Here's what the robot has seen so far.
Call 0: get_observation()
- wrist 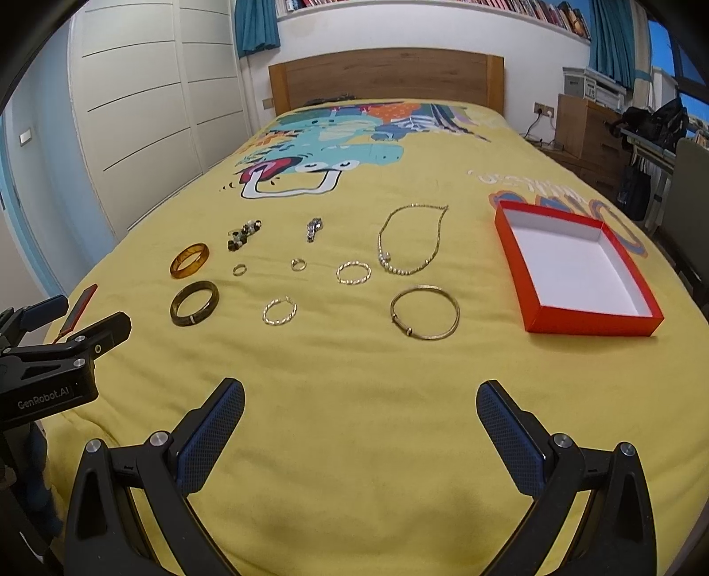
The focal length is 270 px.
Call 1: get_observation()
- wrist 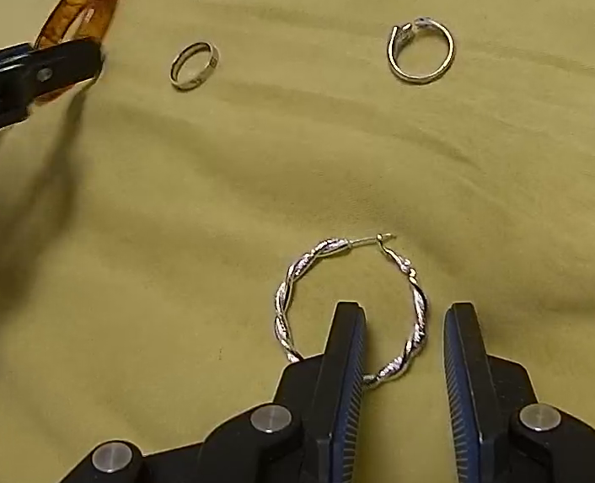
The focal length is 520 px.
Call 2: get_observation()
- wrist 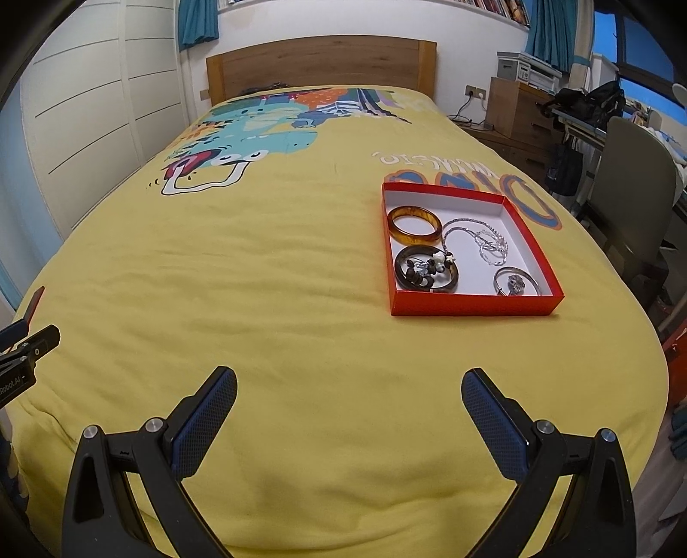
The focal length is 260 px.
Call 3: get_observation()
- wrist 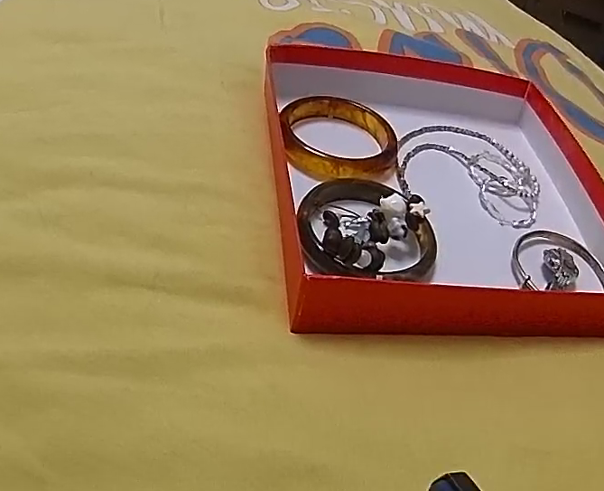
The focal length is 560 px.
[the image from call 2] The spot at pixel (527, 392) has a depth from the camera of 18.5 cm.
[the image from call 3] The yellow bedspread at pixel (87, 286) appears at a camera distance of 23.7 cm.
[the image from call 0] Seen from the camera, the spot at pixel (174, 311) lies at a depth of 30.2 cm.
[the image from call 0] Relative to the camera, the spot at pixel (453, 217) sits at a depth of 36.9 cm.
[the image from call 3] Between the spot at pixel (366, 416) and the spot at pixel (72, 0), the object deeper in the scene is the spot at pixel (72, 0).
